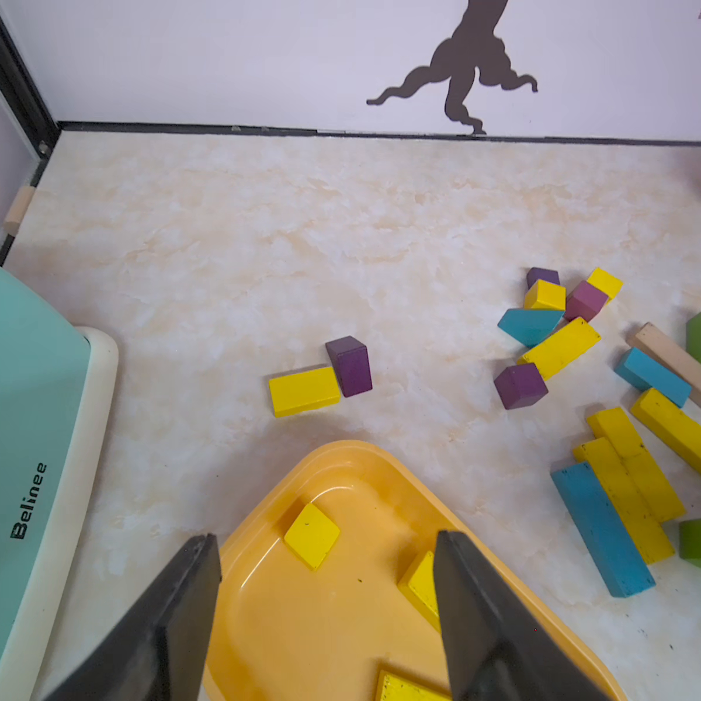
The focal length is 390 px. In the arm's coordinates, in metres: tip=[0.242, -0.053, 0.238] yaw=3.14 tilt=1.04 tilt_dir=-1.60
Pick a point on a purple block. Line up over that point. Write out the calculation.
Purple block: at (349, 365)
Going straight down, the gripper lands at: (308, 590)
Error right in the picture ≈ 0.034 m
Error up in the picture ≈ 0.163 m
Picture right, in the arm's axes = (cos(yaw), sin(yaw)) = (cos(3.14), sin(3.14)) = (-1.000, 0.002)
Picture up, in the arm's axes = (-sin(yaw), cos(yaw)) = (-0.002, -1.000)
Move = error right * picture right + error up * picture up = 0.034 * (-1.000, 0.002) + 0.163 * (-0.002, -1.000) = (-0.034, -0.163) m
Goal = tip + move = (0.242, -0.053) + (-0.034, -0.163) = (0.208, -0.216) m
Distance to move = sqrt((-0.034)^2 + (-0.163)^2) = 0.167 m
Lined up before the move (within 0.02 m)? 0.167 >= 0.02, so no
